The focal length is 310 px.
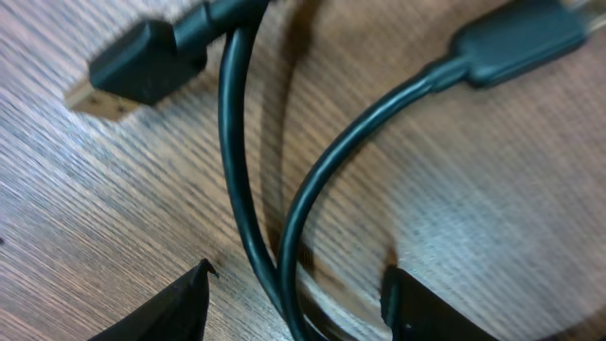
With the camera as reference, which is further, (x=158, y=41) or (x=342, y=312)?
(x=342, y=312)

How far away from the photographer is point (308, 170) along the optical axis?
87mm

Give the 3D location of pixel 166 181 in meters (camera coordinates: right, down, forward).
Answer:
(-0.040, 0.003, 0.091)

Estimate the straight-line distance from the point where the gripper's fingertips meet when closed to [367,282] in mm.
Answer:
23

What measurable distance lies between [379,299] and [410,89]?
6.8 centimetres

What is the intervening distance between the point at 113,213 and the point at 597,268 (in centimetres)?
15.0

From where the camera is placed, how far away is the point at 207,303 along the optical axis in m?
0.09

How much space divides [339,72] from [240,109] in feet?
0.09

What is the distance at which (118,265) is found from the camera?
0.10 meters

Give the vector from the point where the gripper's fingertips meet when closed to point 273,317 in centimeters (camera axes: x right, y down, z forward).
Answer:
(-0.9, 1.6, 1.1)

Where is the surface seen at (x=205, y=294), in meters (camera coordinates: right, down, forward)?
(-0.028, 0.038, 0.093)

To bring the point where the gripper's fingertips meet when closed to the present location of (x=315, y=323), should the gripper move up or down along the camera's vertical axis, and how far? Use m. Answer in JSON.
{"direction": "down", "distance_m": 0.018}

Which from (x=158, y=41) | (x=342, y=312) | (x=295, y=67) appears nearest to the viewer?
(x=158, y=41)

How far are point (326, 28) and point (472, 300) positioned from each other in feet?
0.31

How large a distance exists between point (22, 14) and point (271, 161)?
0.07 metres

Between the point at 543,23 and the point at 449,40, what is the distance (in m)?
0.02

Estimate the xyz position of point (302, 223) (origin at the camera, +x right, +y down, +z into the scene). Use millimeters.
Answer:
(1, 15, 86)

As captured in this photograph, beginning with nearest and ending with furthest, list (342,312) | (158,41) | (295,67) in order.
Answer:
(158,41)
(295,67)
(342,312)

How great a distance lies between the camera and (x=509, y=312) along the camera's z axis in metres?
0.10

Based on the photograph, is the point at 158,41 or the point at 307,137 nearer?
the point at 158,41

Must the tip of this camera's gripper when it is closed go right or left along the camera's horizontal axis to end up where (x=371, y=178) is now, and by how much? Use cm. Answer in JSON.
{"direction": "right", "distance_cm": 2.1}

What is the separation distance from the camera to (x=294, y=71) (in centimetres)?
7.9

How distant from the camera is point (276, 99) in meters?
0.08

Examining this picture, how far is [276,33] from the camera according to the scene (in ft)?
0.25

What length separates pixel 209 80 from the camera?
81 mm

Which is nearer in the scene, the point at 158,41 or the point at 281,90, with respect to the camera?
the point at 158,41

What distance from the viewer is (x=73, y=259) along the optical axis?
102 millimetres
